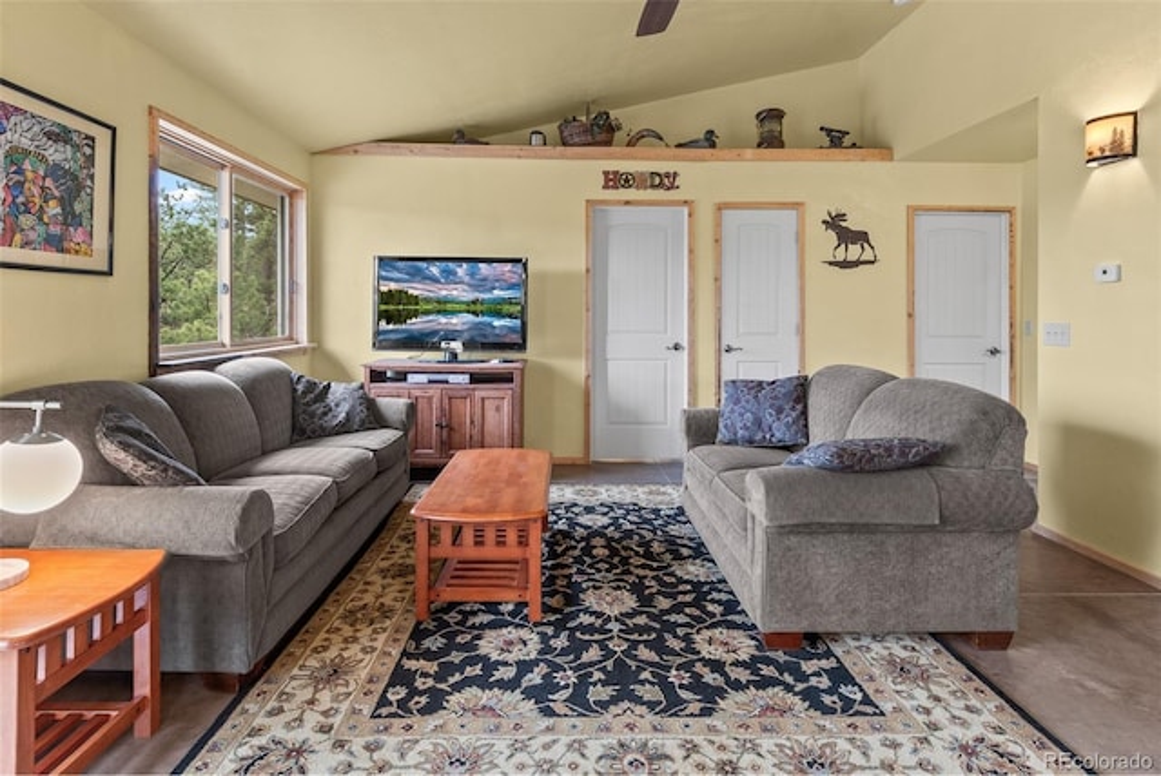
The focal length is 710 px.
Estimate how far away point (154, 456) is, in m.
2.268
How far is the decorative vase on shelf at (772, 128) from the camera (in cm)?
575.0
